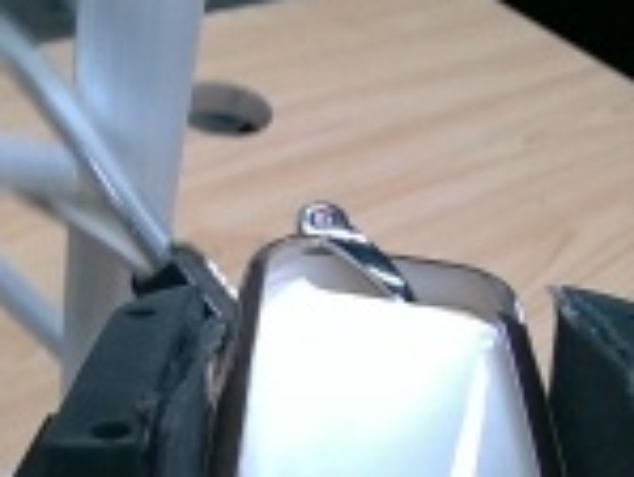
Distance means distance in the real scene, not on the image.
> How far apart, point to point, are the point at (465,61) and the point at (499,168)?
Between the point at (465,61) and the point at (499,168), the distance is 4.1 inches.
> Does the camera see the point at (576,163) from a shorter distance than the point at (206,215)?
Nope
> Give the depth of the point at (465,155) relative to the camera.
By my estimate, the point at (465,155) is 17.9 inches from the camera.
> Find the depth of the point at (499,168).
Along the camera's viewing axis, the point at (499,168) is 17.8 inches out.
> From where this photo was taken, how far away is the point at (465,61)?
The point at (465,61) sits 21.0 inches from the camera.
> Determine whether the point at (393,338) is positioned at a distance of less than 6 inches from the camera.
Yep
> For this image, determine the depth of the point at (236,36).
The scene depth at the point at (236,36) is 19.9 inches.
